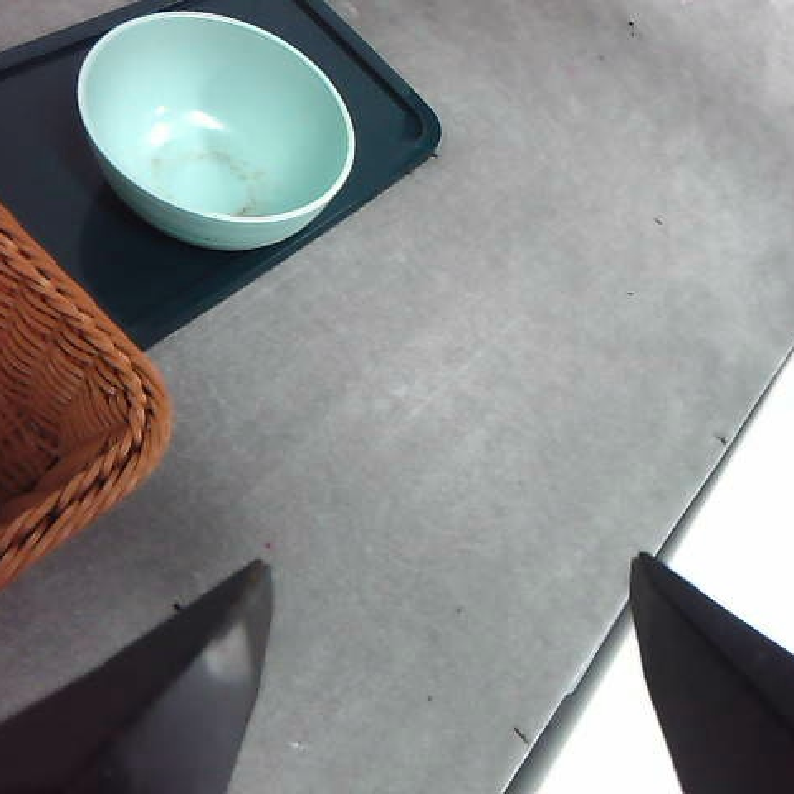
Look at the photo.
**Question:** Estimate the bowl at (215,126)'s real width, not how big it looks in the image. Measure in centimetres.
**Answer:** 12.1

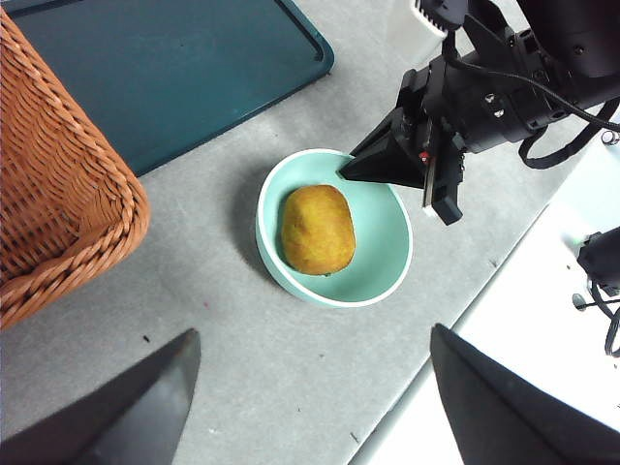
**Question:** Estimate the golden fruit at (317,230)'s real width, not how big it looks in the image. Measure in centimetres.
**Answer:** 5.5

